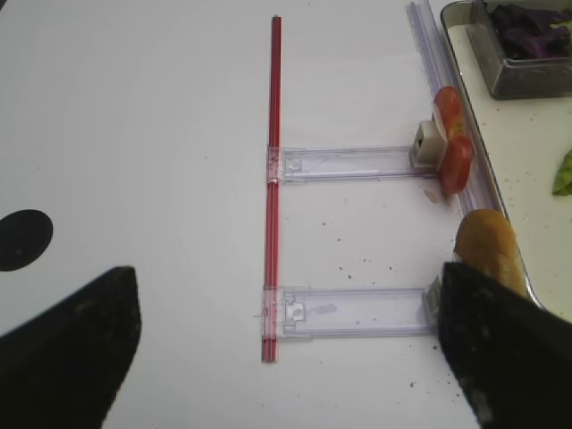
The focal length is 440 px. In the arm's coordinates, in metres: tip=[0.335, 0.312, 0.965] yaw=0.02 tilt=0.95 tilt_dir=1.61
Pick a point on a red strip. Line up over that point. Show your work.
Red strip: at (271, 274)
Where the gripper would land: (295, 406)
Gap right in the picture ≈ -0.017 m
Gap up in the picture ≈ 0.095 m
Picture right, in the arm's axes = (cos(yaw), sin(yaw)) = (cos(0.02), sin(0.02)) = (1.000, 0.020)
Picture up, in the arm's axes = (-sin(yaw), cos(yaw)) = (-0.020, 1.000)
Move = gap right · picture right + gap up · picture up = -0.017 · (1.000, 0.020) + 0.095 · (-0.020, 1.000) = (-0.019, 0.095) m
Target = tip + move = (0.335, 0.312) + (-0.019, 0.095) = (0.316, 0.407) m
Length of the move = √((-0.019)² + 0.095²) = 0.097 m
Lined up already (within 0.02 m)? 0.097 ≥ 0.02, so no
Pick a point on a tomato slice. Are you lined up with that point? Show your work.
Tomato slice: at (456, 165)
Where the gripper would land: (295, 406)
Gap right in the picture ≈ 0.127 m
Gap up in the picture ≈ 0.160 m
Picture right, in the arm's axes = (cos(yaw), sin(yaw)) = (cos(0.02), sin(0.02)) = (1.000, 0.020)
Picture up, in the arm's axes = (-sin(yaw), cos(yaw)) = (-0.020, 1.000)
Move = gap right · picture right + gap up · picture up = 0.127 · (1.000, 0.020) + 0.160 · (-0.020, 1.000) = (0.124, 0.163) m
Target = tip + move = (0.335, 0.312) + (0.124, 0.163) = (0.459, 0.475) m
Length of the move = √(0.124² + 0.163²) = 0.205 m
Lined up (within 0.02 m)? 0.205 ≥ 0.02, so no
